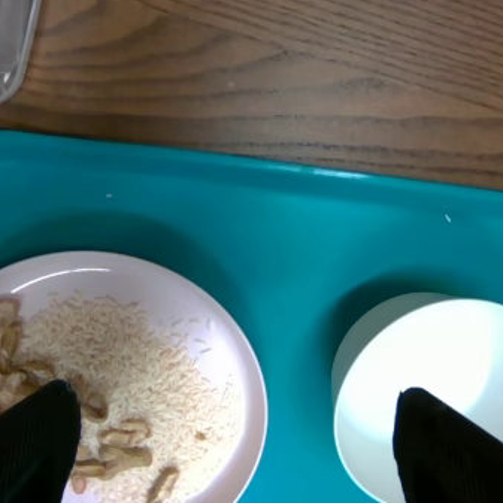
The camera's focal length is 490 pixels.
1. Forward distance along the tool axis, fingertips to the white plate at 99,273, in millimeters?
149 mm or so.
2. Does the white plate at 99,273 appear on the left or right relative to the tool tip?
Easy: left.
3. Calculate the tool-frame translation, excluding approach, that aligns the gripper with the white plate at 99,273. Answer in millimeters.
Go 73 mm to the left and 58 mm down.
